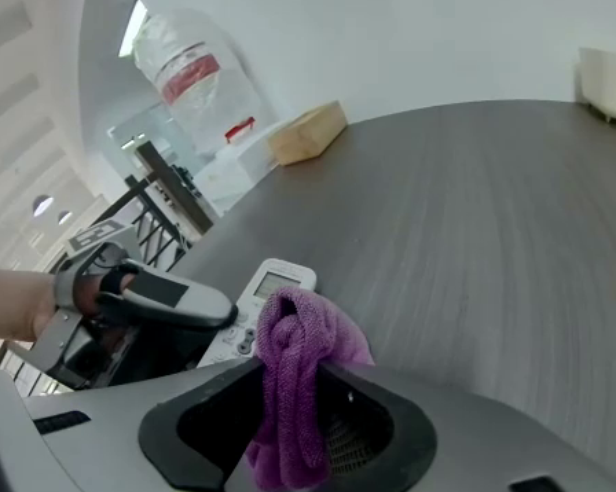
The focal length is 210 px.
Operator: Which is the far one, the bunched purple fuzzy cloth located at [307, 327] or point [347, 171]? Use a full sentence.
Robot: In terms of distance to the camera, between the bunched purple fuzzy cloth located at [307, 327] and point [347, 171] the larger belongs to point [347, 171].
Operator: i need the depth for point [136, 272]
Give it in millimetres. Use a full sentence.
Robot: In this image, the depth of point [136, 272] is roughly 123 mm.
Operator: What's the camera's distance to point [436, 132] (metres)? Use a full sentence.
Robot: Seen from the camera, point [436, 132] lies at a depth of 0.316 m.
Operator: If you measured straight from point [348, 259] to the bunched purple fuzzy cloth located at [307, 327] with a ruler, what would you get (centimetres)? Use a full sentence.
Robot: Point [348, 259] and the bunched purple fuzzy cloth located at [307, 327] sit about 10.6 cm from each other.
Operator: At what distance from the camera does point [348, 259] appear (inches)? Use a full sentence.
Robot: Measured from the camera, point [348, 259] is 7.5 in away.
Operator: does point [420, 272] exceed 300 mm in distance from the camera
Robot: no
